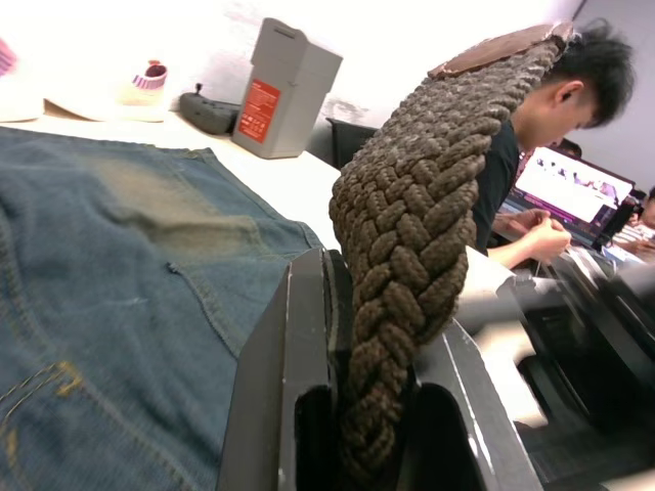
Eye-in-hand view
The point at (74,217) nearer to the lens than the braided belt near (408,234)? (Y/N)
N
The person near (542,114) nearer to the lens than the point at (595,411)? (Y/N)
N
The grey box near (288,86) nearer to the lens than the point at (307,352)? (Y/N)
N
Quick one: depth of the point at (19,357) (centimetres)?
About 17.6 cm
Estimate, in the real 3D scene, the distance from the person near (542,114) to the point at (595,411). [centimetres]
About 97.4 cm
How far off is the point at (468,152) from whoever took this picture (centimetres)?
About 6.2 cm
